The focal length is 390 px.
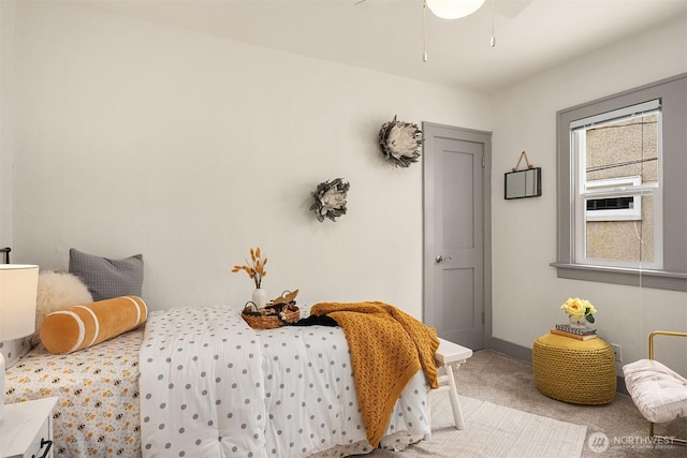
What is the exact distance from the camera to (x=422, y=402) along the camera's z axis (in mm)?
2035

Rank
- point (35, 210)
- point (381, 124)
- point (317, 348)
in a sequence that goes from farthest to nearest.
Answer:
point (381, 124) → point (35, 210) → point (317, 348)

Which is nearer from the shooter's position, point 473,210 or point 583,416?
point 583,416

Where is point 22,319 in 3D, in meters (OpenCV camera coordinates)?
(-1.04, 0.29, 1.28)

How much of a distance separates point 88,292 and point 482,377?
2.85 m

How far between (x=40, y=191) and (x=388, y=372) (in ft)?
7.51

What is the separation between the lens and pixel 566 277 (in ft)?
10.7

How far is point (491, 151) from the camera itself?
13.0ft

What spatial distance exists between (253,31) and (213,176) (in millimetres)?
1057

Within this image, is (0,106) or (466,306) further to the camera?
(466,306)

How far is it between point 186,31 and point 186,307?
190 cm

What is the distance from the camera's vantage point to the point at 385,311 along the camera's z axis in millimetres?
2311

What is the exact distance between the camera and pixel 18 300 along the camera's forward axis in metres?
1.27

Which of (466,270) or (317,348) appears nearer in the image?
(317,348)

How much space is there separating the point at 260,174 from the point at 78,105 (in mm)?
1199

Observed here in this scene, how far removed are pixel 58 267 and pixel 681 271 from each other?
3.93 metres

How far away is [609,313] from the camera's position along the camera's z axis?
2973 millimetres

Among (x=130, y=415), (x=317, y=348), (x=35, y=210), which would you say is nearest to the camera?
(x=130, y=415)

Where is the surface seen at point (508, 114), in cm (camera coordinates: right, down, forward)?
(159, -111, 381)

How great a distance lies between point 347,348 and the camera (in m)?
2.00

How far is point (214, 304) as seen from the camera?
2.82 m

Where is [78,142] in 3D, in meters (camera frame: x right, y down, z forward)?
(-1.65, -0.54, 2.45)

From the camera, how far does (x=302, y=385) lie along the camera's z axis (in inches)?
73.3
